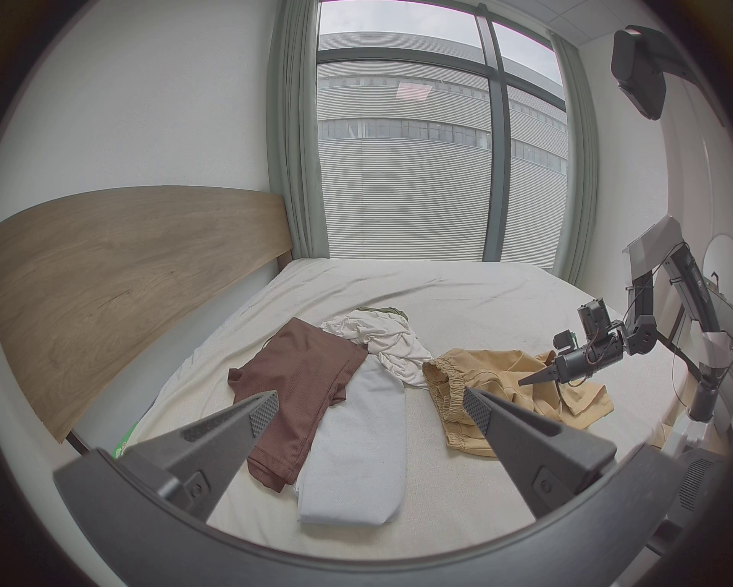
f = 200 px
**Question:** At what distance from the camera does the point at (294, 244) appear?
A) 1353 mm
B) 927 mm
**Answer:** A

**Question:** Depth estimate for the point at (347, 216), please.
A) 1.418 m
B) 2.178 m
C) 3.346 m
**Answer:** A

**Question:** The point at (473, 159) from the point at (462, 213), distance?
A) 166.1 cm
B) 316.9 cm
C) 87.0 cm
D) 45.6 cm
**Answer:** D

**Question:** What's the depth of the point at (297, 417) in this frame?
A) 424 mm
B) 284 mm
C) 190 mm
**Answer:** B

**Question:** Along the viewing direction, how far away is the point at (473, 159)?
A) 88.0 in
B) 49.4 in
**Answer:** B

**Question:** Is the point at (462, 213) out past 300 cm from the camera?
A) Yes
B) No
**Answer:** B

